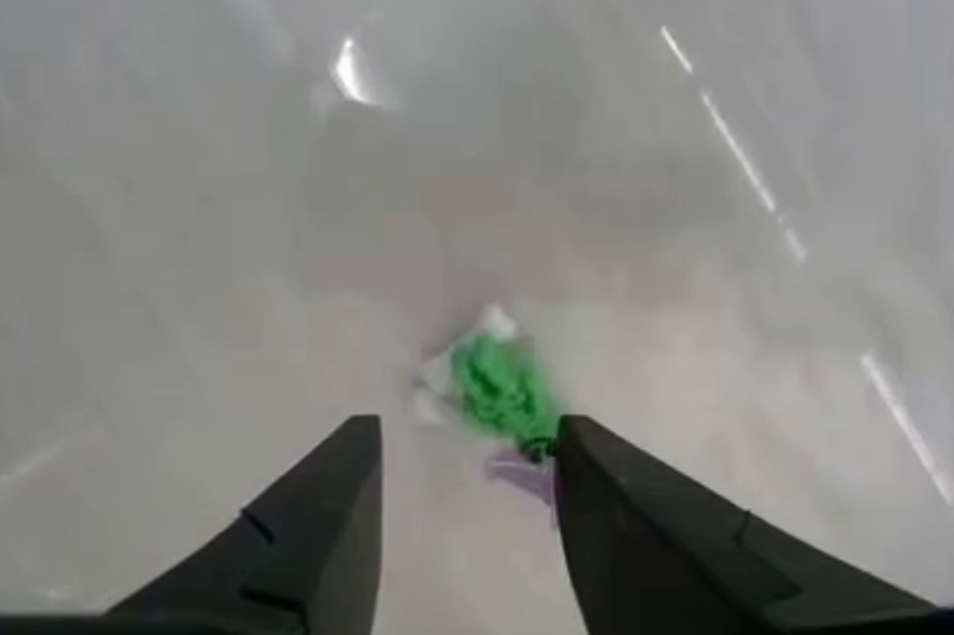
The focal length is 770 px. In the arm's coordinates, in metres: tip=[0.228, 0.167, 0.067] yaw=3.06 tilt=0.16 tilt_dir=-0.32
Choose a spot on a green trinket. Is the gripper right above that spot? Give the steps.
Green trinket: at (491, 390)
Where the gripper would land: (509, 314)
Gap right in the picture ≈ -0.004 m
Gap up in the picture ≈ -0.015 m
Picture right, in the arm's axes = (cos(yaw), sin(yaw)) = (cos(3.06), sin(3.06)) = (-0.997, 0.082)
Picture up, in the arm's axes = (-sin(yaw), cos(yaw)) = (-0.082, -0.997)
Move = gap right * picture right + gap up * picture up = -0.004 * (-0.997, 0.082) + (-0.015) * (-0.082, -0.997) = (0.005, 0.015) m
Target = tip + move = (0.228, 0.167) + (0.005, 0.015) = (0.233, 0.182) m
Length of the move = sqrt(0.005^2 + 0.015^2) = 0.016 m
Lined up (within 0.02 m)? 0.016 < 0.02, so yes
